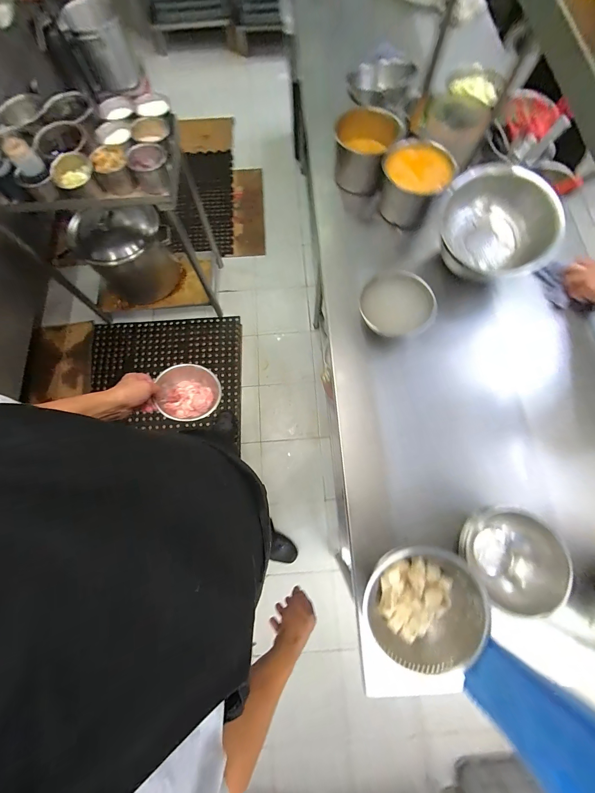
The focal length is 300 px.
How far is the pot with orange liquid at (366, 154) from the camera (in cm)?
83.2
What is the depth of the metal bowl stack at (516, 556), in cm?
53.3
